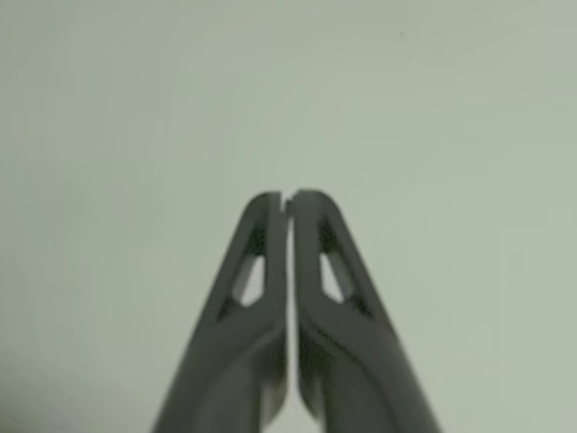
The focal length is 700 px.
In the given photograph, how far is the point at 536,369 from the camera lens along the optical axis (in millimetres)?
788

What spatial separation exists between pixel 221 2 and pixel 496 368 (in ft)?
1.669

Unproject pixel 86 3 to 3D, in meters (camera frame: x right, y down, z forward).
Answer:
(-0.161, -0.170, 0.533)

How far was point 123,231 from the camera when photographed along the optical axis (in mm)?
671

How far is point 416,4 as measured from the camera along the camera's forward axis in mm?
540

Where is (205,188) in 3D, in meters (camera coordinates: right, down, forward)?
(-0.077, -0.027, 0.642)

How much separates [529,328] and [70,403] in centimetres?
52.7

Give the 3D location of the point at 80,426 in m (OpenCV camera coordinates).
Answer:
(-0.252, 0.253, 0.849)

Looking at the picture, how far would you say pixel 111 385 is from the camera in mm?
802

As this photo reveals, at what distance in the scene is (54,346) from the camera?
0.766 m

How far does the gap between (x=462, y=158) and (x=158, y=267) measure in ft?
1.029

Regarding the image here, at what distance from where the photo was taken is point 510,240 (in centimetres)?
68.3

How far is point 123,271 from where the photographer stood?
0.701m

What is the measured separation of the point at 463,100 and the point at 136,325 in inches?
16.20

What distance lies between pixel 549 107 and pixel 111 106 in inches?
14.89

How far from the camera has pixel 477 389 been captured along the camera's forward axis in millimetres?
808

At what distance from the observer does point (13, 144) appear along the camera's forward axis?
0.611 metres
